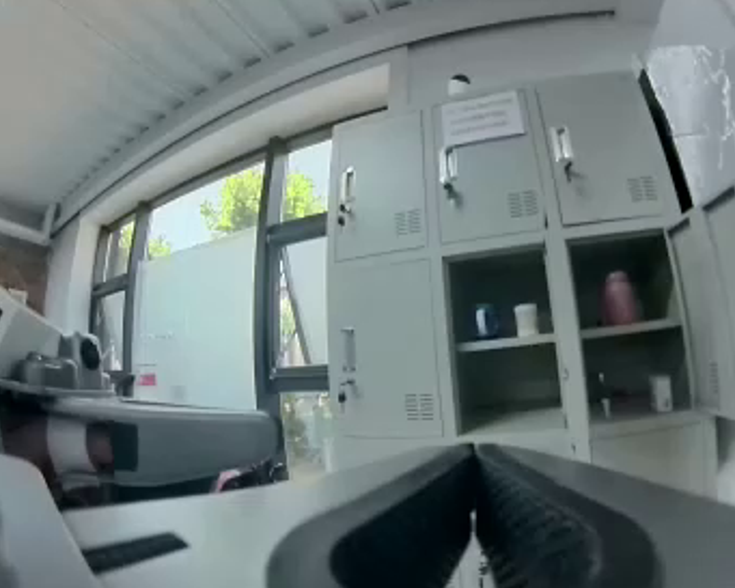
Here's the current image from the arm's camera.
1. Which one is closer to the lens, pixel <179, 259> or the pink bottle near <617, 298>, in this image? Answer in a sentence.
Looking at pixel <179, 259> and the pink bottle near <617, 298>, what sits nearer the lens is the pink bottle near <617, 298>.
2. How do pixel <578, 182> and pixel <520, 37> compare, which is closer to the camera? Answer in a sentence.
Of pixel <520, 37> and pixel <578, 182>, the one nearer the lens is pixel <578, 182>.
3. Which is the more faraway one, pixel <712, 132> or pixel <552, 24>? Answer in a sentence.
Looking at pixel <712, 132> and pixel <552, 24>, the one further back is pixel <552, 24>.
